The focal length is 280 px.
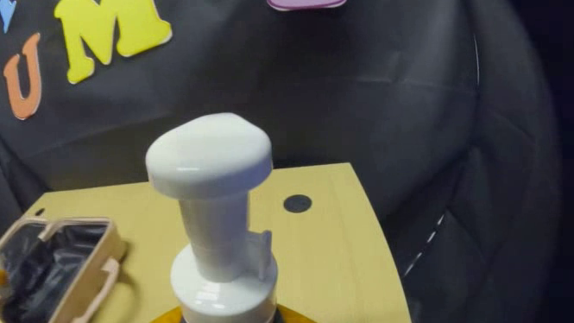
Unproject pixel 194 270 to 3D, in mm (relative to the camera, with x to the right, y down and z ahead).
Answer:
(-34, 46, 95)

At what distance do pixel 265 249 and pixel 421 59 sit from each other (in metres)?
0.699

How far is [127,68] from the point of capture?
0.600m

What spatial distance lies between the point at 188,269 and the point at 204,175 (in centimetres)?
5.6

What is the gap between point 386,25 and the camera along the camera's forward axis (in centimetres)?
57.4

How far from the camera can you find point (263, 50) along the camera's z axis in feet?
1.966

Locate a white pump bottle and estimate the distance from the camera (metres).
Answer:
(221, 275), 0.089 metres

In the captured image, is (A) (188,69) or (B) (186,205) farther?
(A) (188,69)

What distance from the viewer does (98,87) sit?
2.019 ft

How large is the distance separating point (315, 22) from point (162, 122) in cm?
46.3

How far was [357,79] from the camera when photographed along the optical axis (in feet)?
2.095

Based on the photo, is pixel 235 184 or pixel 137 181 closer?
pixel 235 184

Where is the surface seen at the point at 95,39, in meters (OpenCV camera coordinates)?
(-0.459, -0.393, 0.552)

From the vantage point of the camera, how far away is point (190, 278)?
9.3 centimetres

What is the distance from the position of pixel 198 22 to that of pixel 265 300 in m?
0.655

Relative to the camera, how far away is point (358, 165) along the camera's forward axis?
74.8 centimetres

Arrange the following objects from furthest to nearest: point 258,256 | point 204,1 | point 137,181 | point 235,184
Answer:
point 137,181, point 204,1, point 258,256, point 235,184

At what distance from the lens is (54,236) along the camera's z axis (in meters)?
0.428
